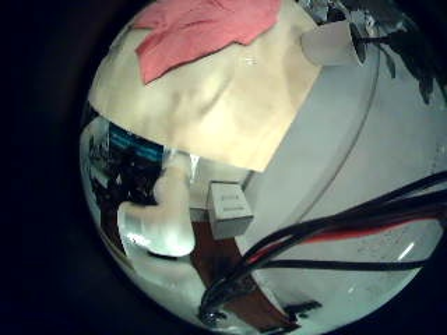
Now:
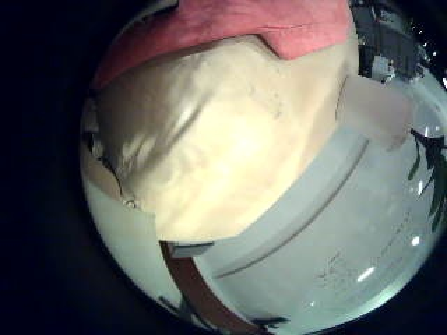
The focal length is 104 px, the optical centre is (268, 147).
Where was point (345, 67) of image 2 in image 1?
[296, 29]
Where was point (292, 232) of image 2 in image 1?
[324, 185]
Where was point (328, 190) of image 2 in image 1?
[350, 136]
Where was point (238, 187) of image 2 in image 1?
[249, 102]
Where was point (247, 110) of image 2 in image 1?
[241, 63]
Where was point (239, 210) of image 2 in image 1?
[256, 126]
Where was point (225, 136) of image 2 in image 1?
[236, 73]
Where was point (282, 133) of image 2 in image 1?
[263, 70]
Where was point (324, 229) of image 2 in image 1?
[355, 176]
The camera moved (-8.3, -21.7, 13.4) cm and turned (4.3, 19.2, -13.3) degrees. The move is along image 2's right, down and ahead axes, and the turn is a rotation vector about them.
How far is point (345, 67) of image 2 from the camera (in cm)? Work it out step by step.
Same point in image 1: (296, 29)
Lens distortion: too large to triangulate
Depth ≈ 19.1 cm
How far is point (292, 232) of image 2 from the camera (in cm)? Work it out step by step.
Same point in image 1: (324, 185)
Lens distortion: too large to triangulate
Depth ≈ 61.2 cm
